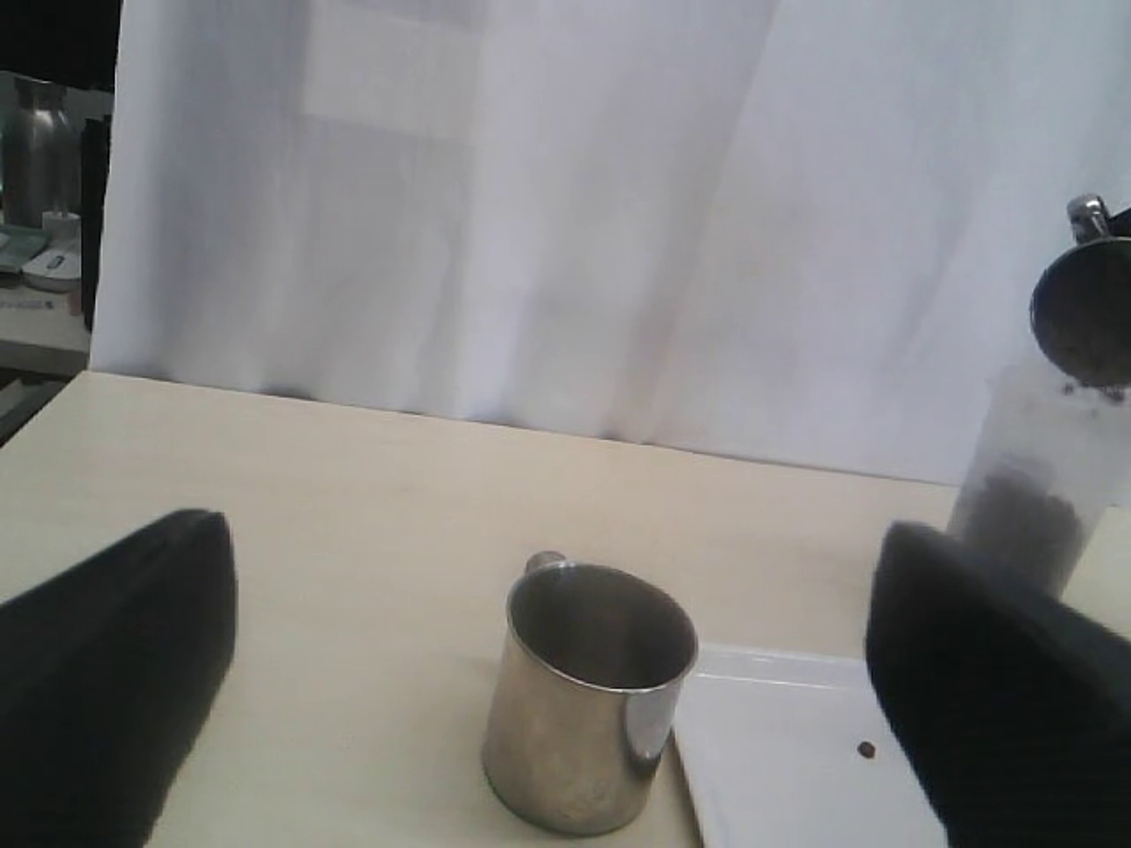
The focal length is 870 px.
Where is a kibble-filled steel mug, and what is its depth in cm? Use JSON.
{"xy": [598, 654], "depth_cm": 40.8}
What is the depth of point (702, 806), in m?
0.377
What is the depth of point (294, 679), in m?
0.414
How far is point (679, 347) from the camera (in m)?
0.704
